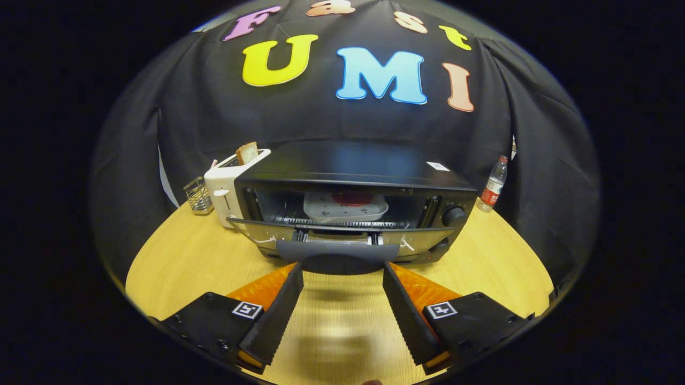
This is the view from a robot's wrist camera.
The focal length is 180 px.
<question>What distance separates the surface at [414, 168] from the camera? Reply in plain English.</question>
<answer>I'd estimate 241 mm.</answer>
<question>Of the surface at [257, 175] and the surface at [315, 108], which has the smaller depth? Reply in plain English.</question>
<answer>Closer: the surface at [257, 175]</answer>
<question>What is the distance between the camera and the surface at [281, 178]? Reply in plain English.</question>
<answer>Roughly 189 mm from the viewpoint.</answer>
